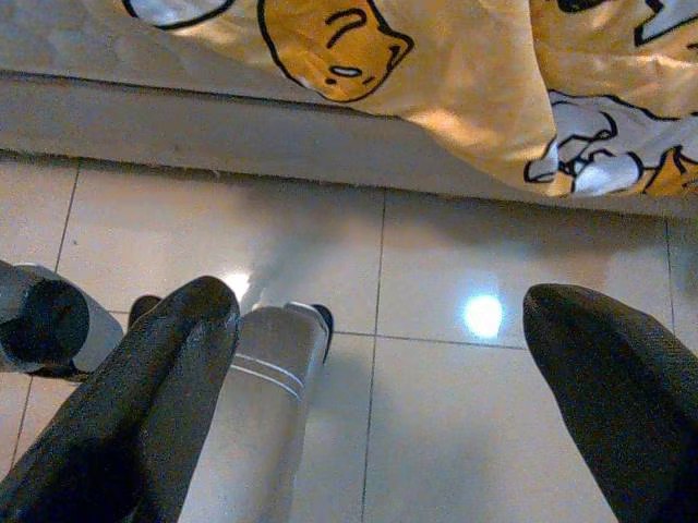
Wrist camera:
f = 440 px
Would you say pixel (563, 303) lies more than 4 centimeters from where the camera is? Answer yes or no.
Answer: Yes
